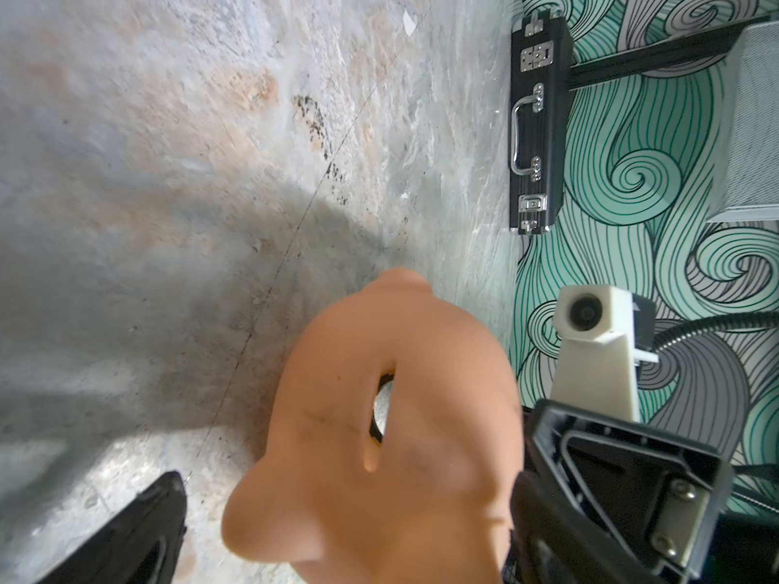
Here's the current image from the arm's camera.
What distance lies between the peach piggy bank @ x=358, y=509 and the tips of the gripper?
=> ~0.8 cm.
